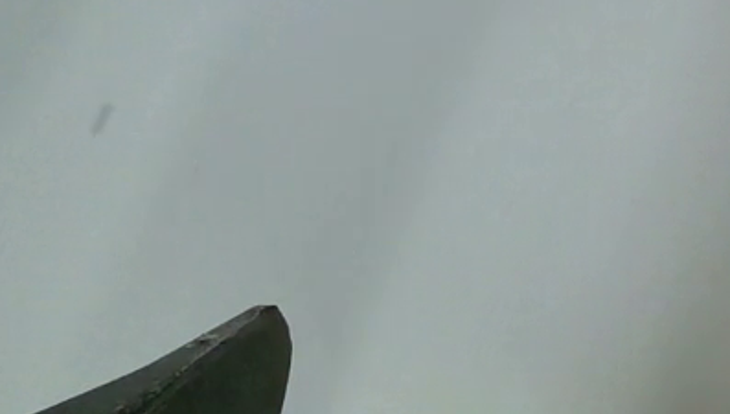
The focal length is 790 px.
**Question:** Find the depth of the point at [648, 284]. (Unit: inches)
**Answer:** About 16.0 inches from the camera.

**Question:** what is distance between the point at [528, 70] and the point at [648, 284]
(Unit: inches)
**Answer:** Estimated: 5.3 inches.

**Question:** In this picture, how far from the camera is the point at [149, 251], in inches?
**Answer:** 16.3 inches.

